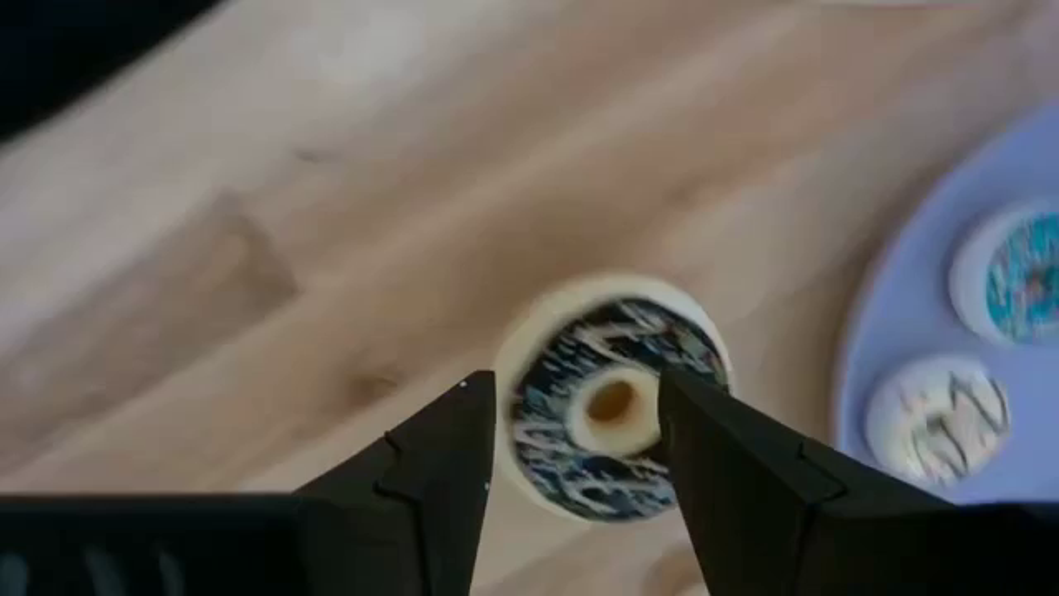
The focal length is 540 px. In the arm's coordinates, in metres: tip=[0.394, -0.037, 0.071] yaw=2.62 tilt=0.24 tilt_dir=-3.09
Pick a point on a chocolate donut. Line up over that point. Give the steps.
Chocolate donut: pixel (613, 399)
Spot straight below the gripper: (536, 333)
Offset right in the image ≈ 0.025 m
Offset up in the image ≈ -0.023 m
Image right, in the arm's axes = (cos(yaw), sin(yaw)) = (cos(2.62), sin(2.62)) = (-0.867, 0.498)
Image up, in the arm's axes = (-sin(yaw), cos(yaw)) = (-0.498, -0.867)
Move = offset right × image right + offset up × image up = 0.025 × (-0.867, 0.498) + (-0.023) × (-0.498, -0.867) = (-0.010, 0.032) m
Goal = tip + move = (0.394, -0.037) + (-0.010, 0.032) = (0.384, -0.005) m
Distance to move = √((-0.010)² + 0.032²) = 0.034 m
Lined up before the move (within 0.02 m)? 0.034 ≥ 0.02, so no
